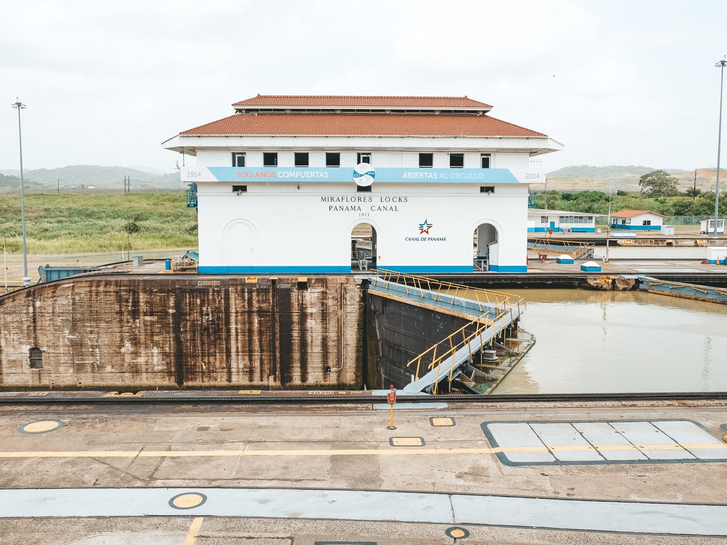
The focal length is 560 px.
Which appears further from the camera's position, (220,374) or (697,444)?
(220,374)

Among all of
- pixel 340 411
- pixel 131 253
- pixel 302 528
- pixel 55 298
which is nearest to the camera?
pixel 302 528

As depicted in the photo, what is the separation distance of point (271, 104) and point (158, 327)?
14626 millimetres

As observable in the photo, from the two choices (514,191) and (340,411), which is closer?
(340,411)

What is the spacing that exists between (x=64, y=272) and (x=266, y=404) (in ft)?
70.4

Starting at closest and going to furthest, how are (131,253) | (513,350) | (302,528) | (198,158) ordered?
(302,528), (513,350), (198,158), (131,253)

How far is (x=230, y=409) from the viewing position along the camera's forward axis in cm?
1172

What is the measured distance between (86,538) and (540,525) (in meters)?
6.00

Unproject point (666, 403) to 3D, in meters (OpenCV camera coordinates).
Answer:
(6.43, 2.78, 11.83)

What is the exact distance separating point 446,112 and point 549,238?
27678mm

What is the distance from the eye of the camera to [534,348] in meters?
17.0

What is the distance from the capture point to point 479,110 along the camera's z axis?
31.9 meters

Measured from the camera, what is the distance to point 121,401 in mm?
12083

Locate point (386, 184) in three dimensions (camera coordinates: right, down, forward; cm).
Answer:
(116, -446, 2826)

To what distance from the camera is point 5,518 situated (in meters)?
7.76

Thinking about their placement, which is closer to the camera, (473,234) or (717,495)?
(717,495)

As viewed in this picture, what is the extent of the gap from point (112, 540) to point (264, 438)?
11.0ft

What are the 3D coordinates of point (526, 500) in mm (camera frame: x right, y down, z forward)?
(2380, 3322, 8151)

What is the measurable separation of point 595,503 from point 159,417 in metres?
8.18

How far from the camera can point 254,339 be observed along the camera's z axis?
75.5 feet

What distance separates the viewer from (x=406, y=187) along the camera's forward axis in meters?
28.3

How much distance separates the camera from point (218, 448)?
988 centimetres

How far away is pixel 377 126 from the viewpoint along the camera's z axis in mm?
29248
